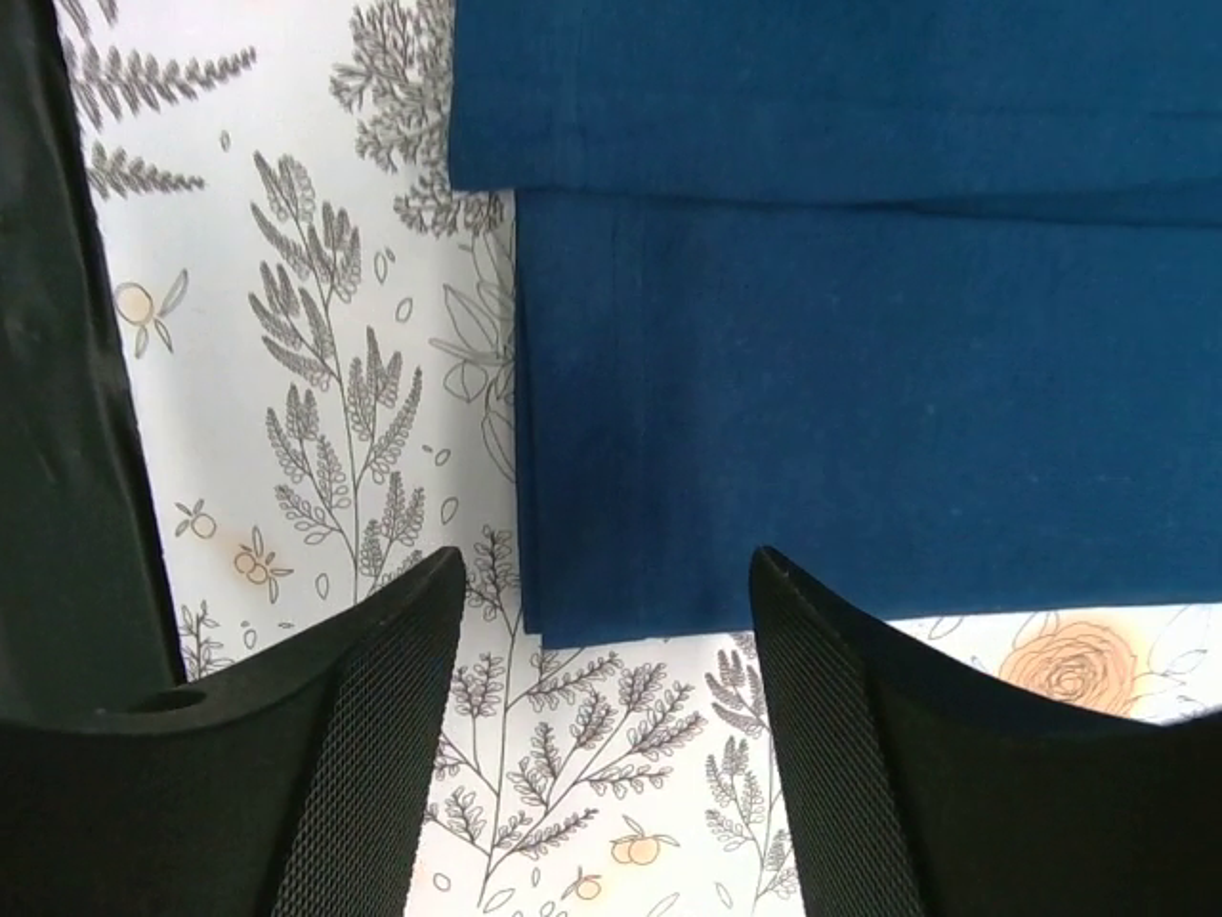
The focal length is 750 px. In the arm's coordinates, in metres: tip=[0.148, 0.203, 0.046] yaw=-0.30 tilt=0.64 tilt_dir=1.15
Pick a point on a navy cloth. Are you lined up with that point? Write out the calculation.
Navy cloth: at (871, 266)
Spot straight below the gripper: (594, 516)
Error right in the image ≈ 0.062 m
Error up in the image ≈ 0.058 m
Image right, in the arm's axes = (cos(yaw), sin(yaw)) = (cos(-0.30), sin(-0.30)) = (0.955, -0.296)
Image up, in the arm's axes = (-sin(yaw), cos(yaw)) = (0.296, 0.955)
Move = error right × image right + error up × image up = 0.062 × (0.955, -0.296) + 0.058 × (0.296, 0.955) = (0.076, 0.037) m
Target = tip + move = (0.148, 0.203) + (0.076, 0.037) = (0.224, 0.240) m
Length of the move = √(0.076² + 0.037²) = 0.085 m
Lined up (within 0.02 m)? 0.085 ≥ 0.02, so no
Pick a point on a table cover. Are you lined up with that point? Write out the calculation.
Table cover: at (264, 134)
Spot straight below the gripper: (594, 516)
Error right in the image ≈ -0.069 m
Error up in the image ≈ 0.084 m
Image right, in the arm's axes = (cos(yaw), sin(yaw)) = (cos(-0.30), sin(-0.30)) = (0.955, -0.296)
Image up, in the arm's axes = (-sin(yaw), cos(yaw)) = (0.296, 0.955)
Move = error right × image right + error up × image up = -0.069 × (0.955, -0.296) + 0.084 × (0.296, 0.955) = (-0.041, 0.101) m
Target = tip + move = (0.148, 0.203) + (-0.041, 0.101) = (0.107, 0.304) m
Length of the move = √((-0.041)² + 0.101²) = 0.109 m
Lined up (within 0.02 m)? 0.109 ≥ 0.02, so no
